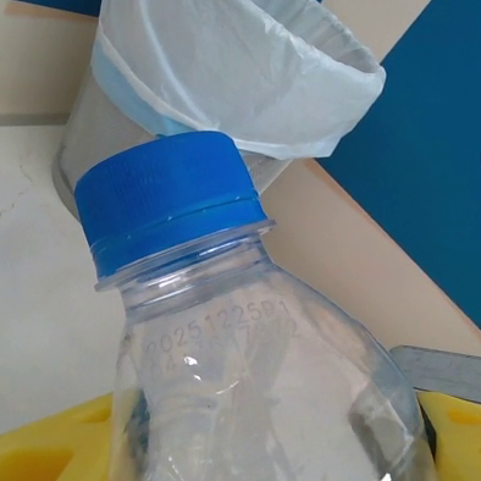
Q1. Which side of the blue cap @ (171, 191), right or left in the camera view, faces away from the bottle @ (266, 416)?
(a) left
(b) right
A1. a

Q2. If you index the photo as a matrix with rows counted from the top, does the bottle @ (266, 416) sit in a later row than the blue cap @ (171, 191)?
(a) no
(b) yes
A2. b

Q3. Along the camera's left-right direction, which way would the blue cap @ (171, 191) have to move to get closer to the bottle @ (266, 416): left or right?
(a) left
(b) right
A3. b

